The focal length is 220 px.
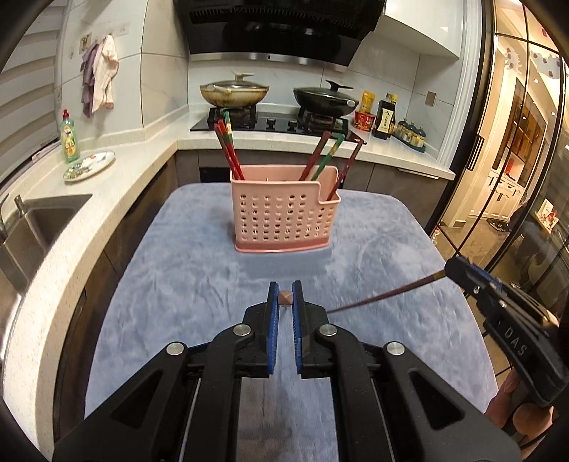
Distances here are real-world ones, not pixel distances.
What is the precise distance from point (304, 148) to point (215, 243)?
52.9 cm

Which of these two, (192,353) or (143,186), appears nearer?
(192,353)

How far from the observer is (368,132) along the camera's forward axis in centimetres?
111.6

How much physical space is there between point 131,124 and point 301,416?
966mm

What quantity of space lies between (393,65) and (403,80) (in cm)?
12.7

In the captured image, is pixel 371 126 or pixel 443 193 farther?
pixel 371 126

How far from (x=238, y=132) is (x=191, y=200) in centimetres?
41.1

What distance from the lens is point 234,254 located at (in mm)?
392

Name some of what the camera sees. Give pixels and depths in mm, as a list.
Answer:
- pink perforated utensil basket (283, 213): 355 mm
- blue plush cloth (171, 284): 322 mm

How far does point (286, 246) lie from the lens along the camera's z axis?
407 mm

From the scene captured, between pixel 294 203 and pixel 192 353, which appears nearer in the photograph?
pixel 192 353

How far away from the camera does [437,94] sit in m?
0.877

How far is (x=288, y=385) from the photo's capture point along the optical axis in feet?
0.745

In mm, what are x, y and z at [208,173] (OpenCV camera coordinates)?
(-301, -225, 806)

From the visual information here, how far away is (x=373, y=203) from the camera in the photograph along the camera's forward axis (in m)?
0.589

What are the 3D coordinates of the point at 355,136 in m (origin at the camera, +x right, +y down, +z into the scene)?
(0.330, -0.445, 0.929)

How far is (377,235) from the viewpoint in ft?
1.560

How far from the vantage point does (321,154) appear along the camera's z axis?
0.793m
